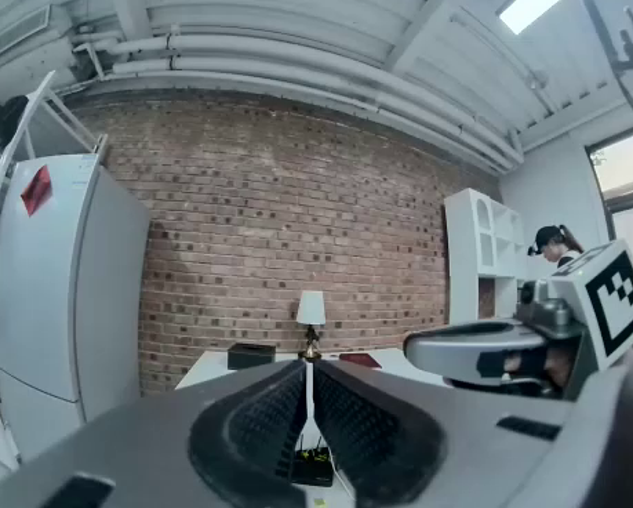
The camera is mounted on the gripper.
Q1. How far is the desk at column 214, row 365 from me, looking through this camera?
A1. Approximately 82.7 cm.

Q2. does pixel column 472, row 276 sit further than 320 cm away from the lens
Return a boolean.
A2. False

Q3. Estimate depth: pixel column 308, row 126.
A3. Approximately 138.4 cm.

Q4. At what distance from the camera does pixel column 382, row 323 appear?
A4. Approximately 132.0 cm.

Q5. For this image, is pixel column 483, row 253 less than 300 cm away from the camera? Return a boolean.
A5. True

